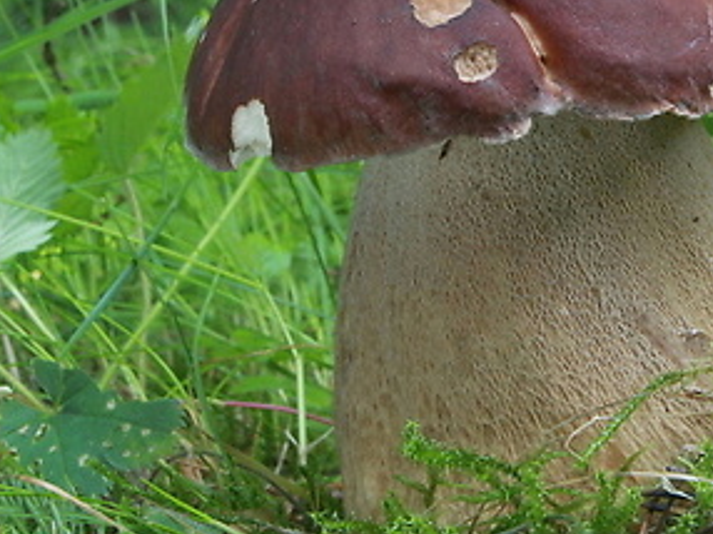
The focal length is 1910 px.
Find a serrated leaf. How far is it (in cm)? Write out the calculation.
Position in the image: (86, 430)
Edges: (1, 422), (173, 440)
Span in the image = sqrt((173 - 1)^2 + (440 - 422)^2) = 173 px
True span: about 3.8 cm
Distance = focal length * true span / span in the image = 1910 * 3.8 / 173 = 42.0 cm
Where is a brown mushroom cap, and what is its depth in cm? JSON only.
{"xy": [507, 3], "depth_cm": 38.7}
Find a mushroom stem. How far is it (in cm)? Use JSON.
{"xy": [557, 300], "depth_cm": 42.8}
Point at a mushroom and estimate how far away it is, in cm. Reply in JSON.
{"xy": [532, 138], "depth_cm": 43.0}
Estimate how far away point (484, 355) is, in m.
0.43
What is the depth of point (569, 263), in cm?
42.9
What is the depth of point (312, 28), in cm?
38.8
